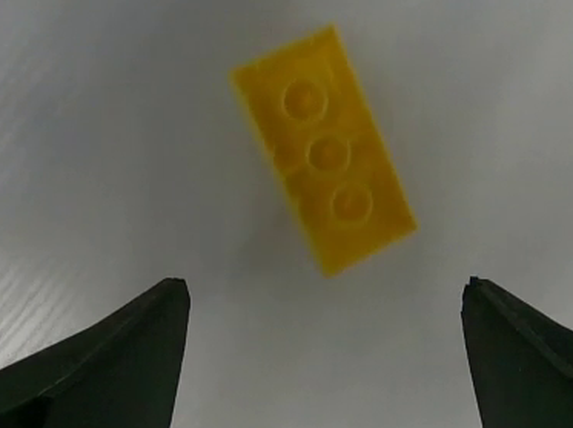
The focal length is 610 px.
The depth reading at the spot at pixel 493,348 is 122 mm.
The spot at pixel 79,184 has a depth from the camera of 174 mm.
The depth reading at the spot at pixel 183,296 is 170 mm.
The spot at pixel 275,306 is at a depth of 193 mm.
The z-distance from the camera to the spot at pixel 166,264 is 184 mm.
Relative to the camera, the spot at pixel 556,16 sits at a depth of 194 mm.
